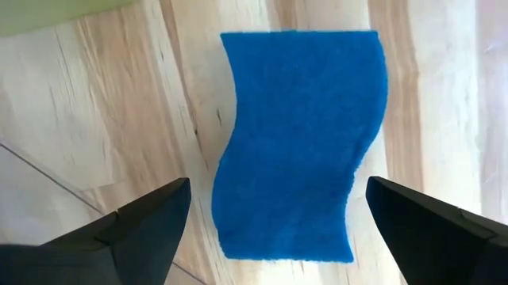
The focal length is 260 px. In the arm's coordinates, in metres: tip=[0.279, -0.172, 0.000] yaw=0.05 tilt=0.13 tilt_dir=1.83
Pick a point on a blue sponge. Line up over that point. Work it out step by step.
Blue sponge: at (298, 142)
Spot straight below the gripper: (283, 180)
Gap right in the picture ≈ 0.006 m
Gap up in the picture ≈ 0.018 m
Picture right, in the arm's axes = (cos(yaw), sin(yaw)) = (cos(0.05), sin(0.05)) = (0.999, 0.050)
Picture up, in the arm's axes = (-sin(yaw), cos(yaw)) = (-0.050, 0.999)
Move = gap right · picture right + gap up · picture up = 0.006 · (0.999, 0.050) + 0.018 · (-0.050, 0.999) = (0.005, 0.018) m
Goal = tip + move = (0.279, -0.172) + (0.005, 0.018) = (0.284, -0.154) m
Length of the move = √(0.005² + 0.018²) = 0.019 m
Lined up before the move (within 0.02 m)? 0.019 < 0.02, so yes
